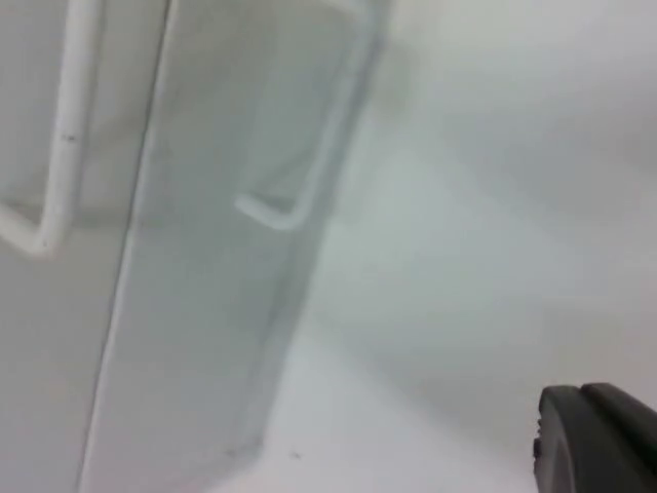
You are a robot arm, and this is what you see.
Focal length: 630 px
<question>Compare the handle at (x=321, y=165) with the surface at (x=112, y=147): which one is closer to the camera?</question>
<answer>The surface at (x=112, y=147).</answer>
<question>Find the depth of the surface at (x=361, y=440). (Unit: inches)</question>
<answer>10 inches.</answer>
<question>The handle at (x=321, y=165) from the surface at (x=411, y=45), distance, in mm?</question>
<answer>59 millimetres.</answer>
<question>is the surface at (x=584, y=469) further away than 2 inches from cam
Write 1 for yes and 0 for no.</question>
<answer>1</answer>
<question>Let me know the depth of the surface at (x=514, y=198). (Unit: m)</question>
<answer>0.21 metres.</answer>
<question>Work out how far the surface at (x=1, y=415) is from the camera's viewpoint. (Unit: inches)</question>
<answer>8 inches.</answer>
